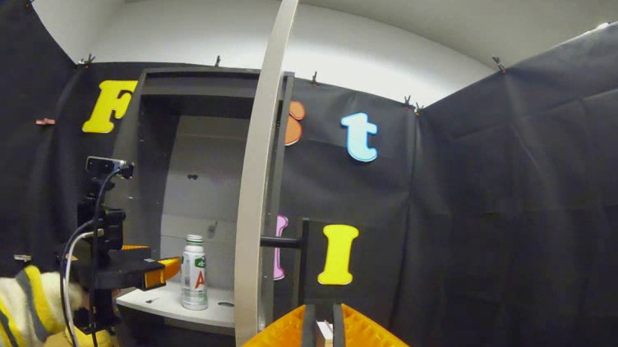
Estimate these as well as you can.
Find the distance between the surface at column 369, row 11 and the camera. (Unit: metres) That's 1.75 metres.
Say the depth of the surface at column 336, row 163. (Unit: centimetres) Its depth is about 123 centimetres.
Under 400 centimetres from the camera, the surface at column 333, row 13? Yes
